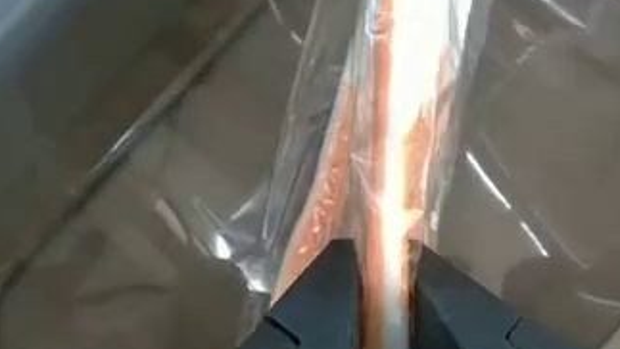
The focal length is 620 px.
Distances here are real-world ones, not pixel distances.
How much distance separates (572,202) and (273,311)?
10.2 cm

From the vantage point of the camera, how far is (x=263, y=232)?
159mm

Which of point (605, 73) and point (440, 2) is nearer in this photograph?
point (440, 2)

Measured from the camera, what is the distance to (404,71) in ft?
0.293

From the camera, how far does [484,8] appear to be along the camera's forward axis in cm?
15.8

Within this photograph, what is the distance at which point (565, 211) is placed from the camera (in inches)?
6.01

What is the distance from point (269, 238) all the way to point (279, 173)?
1.7cm

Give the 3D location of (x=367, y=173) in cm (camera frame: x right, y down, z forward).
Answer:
(0.8, 0.0, 9.0)

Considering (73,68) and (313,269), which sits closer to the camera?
(313,269)

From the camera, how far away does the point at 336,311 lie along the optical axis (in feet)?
0.255

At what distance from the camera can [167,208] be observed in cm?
16.2

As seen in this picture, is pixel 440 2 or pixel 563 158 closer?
pixel 440 2

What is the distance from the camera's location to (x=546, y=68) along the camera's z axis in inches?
6.15

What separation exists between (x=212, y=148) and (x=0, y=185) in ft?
0.182

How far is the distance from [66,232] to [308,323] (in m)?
0.109

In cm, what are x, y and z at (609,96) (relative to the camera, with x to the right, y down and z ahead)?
(7.5, -2.0, 15.4)

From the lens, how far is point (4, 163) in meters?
0.164

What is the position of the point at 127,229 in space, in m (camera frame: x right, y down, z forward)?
(-0.047, 0.014, 0.163)

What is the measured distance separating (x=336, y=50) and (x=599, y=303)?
0.090 meters

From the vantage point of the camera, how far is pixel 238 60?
0.535 feet

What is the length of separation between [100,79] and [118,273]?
0.164ft
